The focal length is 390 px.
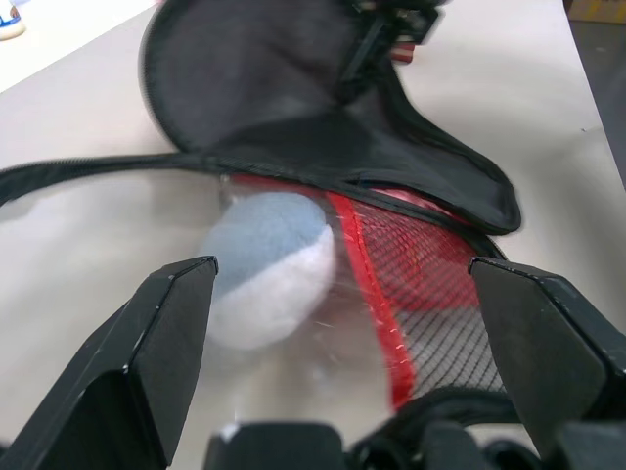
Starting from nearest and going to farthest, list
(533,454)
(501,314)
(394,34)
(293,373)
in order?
1. (533,454)
2. (501,314)
3. (293,373)
4. (394,34)

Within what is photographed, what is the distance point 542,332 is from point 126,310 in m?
0.078

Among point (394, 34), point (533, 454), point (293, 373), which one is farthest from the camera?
point (394, 34)

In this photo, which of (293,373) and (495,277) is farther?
(293,373)

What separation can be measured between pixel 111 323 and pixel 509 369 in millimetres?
81

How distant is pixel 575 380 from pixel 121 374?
0.243ft

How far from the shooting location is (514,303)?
83 millimetres

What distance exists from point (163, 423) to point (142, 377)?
0.037ft

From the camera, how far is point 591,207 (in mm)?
268

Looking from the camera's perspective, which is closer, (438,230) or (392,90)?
(438,230)

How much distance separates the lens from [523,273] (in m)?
0.081

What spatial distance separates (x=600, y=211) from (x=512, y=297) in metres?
0.239

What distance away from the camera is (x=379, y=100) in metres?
0.301

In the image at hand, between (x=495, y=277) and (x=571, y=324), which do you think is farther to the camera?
(x=495, y=277)

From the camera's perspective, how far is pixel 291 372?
0.605ft

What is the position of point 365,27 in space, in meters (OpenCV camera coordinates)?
(0.035, -0.139, 0.255)

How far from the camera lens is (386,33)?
0.845 ft

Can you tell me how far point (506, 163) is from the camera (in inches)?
11.90

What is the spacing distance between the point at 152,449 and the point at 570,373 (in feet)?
0.240

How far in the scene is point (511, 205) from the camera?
0.245 m

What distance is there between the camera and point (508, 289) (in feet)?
0.283

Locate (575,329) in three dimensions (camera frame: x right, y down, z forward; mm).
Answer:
(45, 16, 65)

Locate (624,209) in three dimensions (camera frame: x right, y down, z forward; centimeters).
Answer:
(21.7, -1.9, 26.4)
